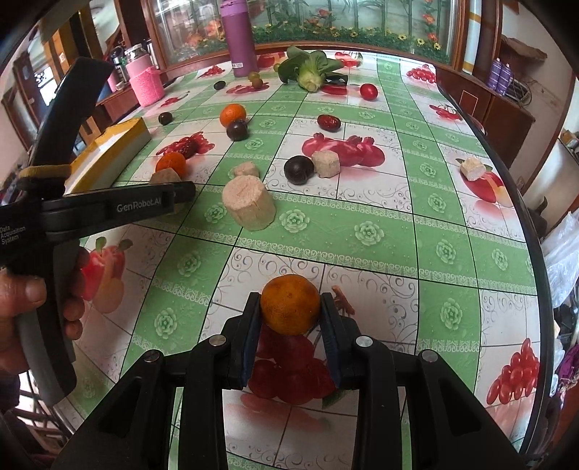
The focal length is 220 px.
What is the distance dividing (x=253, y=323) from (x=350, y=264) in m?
0.08

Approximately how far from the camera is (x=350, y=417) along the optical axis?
9.4 centimetres

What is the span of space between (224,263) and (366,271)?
0.325 feet

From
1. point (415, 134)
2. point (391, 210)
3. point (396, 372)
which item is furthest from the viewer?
point (415, 134)

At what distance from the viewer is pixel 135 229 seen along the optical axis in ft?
0.59

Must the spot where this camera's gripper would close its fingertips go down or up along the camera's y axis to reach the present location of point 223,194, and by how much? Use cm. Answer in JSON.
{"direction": "up", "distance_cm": 7.2}

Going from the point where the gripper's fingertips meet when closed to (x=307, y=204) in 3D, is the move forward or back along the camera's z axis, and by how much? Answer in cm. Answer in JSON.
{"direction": "forward", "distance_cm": 4.9}

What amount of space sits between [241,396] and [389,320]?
101mm

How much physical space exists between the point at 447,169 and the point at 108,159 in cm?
41.9

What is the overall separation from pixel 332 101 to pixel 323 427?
37.6cm

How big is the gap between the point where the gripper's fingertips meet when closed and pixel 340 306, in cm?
3.1

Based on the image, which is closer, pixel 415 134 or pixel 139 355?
pixel 139 355

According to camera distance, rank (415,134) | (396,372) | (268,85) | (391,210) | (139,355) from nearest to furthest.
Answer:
(396,372), (139,355), (391,210), (415,134), (268,85)

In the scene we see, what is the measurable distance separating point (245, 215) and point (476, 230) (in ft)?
0.66

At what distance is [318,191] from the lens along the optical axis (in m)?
0.18

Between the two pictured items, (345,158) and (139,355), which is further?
(345,158)

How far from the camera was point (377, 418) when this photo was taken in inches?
1.57

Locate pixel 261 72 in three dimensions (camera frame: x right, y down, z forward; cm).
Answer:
(-6.5, -41.3, 42.5)

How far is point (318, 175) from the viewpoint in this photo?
0.19m

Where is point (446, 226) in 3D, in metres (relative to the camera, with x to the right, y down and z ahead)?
(0.136, -0.013, 0.155)

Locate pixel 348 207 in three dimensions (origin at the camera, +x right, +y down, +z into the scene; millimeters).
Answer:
(49, -28, 173)

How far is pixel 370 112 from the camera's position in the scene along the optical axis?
263 millimetres

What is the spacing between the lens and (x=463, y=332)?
0.353 feet

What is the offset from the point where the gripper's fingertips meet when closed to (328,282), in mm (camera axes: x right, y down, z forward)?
(25, -10, 11)

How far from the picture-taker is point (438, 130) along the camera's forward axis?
23.9 cm

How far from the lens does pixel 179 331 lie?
5.09 inches

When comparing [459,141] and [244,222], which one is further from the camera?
[459,141]
